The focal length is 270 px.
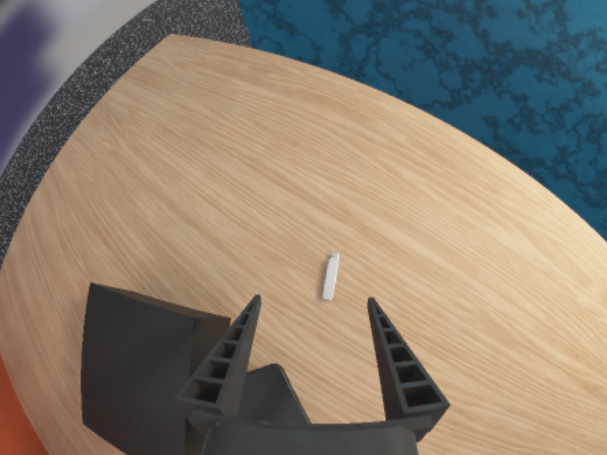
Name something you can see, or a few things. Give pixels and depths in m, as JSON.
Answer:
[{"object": "plug", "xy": [331, 276], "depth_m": 0.265}, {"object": "box", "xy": [144, 375], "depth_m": 0.186}]

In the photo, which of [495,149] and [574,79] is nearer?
[574,79]

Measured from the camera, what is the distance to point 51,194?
15.21 inches

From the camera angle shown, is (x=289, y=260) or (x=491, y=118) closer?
(x=289, y=260)

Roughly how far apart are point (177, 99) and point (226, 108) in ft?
0.385

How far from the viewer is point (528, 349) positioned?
21.0 cm

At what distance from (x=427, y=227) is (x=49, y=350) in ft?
2.041

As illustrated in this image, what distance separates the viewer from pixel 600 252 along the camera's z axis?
21.8cm

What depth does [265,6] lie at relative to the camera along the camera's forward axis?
567 millimetres

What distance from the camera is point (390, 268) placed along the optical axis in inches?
10.47

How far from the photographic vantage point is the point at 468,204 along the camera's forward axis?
0.274 meters

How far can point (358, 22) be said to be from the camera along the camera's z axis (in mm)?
480

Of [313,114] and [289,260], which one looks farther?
[313,114]

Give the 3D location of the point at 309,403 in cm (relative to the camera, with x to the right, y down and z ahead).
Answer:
(0.5, 18.1, 23.3)

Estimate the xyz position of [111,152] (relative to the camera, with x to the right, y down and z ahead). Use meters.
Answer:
(-0.348, -0.131, 0.383)

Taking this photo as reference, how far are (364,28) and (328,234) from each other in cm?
52.1

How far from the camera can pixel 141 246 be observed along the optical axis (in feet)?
1.028

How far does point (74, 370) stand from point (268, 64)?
1.954 feet
